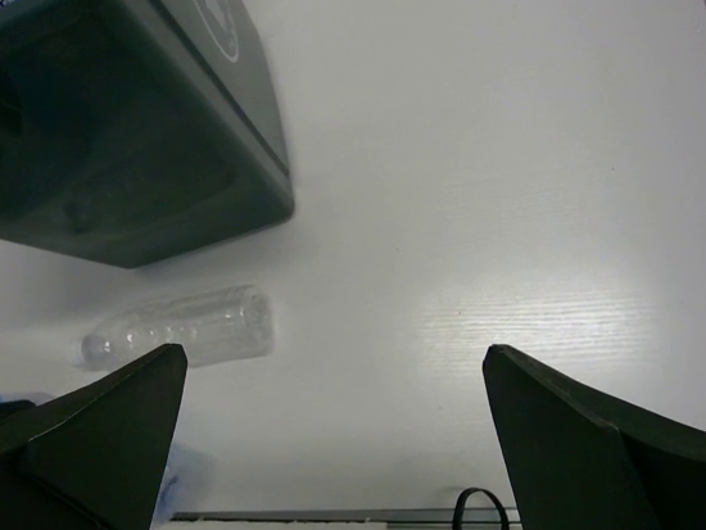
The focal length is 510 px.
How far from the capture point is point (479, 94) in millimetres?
509

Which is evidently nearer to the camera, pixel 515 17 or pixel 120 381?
pixel 120 381

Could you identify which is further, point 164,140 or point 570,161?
point 570,161

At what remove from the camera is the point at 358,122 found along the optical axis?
1.736 feet

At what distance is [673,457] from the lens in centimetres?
6.7

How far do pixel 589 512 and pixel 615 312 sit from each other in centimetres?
39.8

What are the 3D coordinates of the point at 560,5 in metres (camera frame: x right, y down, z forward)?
(0.207, -0.259, 0.512)

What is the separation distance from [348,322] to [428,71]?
271mm

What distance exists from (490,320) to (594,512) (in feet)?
1.256

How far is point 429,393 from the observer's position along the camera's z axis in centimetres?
45.7

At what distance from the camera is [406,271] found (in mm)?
485

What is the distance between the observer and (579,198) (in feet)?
1.532

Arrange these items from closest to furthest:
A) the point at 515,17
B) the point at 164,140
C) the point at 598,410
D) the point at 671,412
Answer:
the point at 598,410
the point at 164,140
the point at 671,412
the point at 515,17

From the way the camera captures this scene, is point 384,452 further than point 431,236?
No

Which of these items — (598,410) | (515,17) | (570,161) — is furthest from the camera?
(515,17)

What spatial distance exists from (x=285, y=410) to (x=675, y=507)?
0.442 metres

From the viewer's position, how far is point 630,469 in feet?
0.248

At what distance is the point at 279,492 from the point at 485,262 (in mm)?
289

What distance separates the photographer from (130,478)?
107mm

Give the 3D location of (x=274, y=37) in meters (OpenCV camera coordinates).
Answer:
(-0.090, -0.257, 0.574)

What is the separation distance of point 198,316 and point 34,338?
216 millimetres

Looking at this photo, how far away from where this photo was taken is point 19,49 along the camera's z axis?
212 mm

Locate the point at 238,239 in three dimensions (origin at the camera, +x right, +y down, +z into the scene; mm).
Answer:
(-121, -27, 529)
